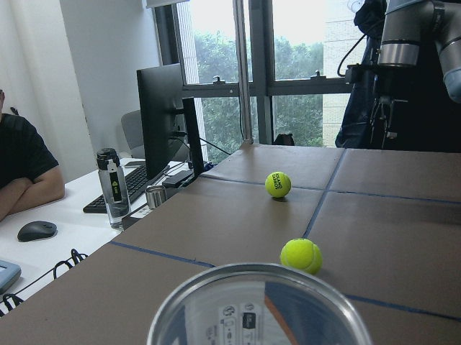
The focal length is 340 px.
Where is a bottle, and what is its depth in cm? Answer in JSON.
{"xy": [111, 175], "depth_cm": 95.1}
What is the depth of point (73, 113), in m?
2.186
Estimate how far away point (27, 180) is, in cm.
120.3
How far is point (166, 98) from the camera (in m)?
1.115
